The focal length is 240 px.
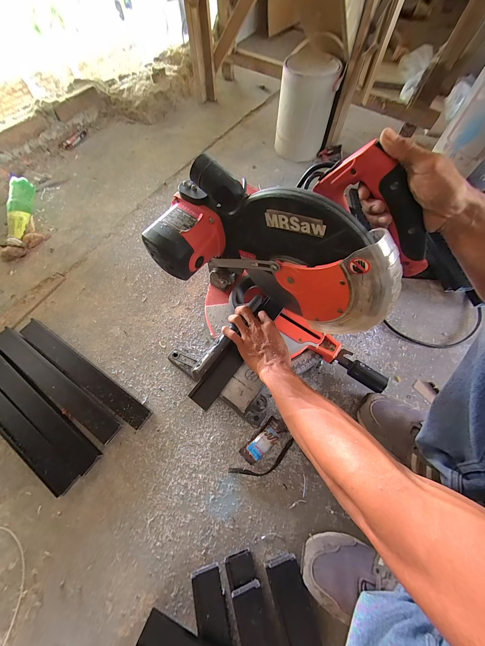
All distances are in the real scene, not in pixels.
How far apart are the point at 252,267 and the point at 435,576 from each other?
38.5 centimetres

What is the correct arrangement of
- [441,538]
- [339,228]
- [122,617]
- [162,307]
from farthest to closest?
[162,307], [122,617], [339,228], [441,538]

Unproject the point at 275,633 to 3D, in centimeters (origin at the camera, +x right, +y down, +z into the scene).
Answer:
(5.0, 47.5, 36.9)

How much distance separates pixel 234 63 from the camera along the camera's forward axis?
1.043 m

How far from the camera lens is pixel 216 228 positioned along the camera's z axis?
40.1 cm

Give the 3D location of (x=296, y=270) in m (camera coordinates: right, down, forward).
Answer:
(0.081, -0.078, 0.361)

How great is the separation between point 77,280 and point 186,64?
113.0 centimetres

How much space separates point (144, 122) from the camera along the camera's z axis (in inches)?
37.43

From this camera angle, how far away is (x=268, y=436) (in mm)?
491

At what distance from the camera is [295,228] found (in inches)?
12.68

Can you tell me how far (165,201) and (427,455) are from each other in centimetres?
92.4

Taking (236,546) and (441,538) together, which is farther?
(236,546)

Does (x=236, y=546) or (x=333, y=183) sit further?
(x=236, y=546)

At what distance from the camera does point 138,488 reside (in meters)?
0.467

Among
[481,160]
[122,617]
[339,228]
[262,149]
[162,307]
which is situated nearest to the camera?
[339,228]

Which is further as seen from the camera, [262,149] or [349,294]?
[262,149]

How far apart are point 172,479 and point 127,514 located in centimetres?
9.4

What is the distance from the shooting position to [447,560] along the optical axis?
0.467 ft

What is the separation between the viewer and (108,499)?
45.8cm

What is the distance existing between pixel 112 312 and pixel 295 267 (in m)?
0.491

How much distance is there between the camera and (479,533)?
5.60 inches

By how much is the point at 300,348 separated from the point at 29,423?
581 mm

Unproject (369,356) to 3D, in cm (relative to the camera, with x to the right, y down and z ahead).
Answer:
(30.6, 8.0, 58.0)
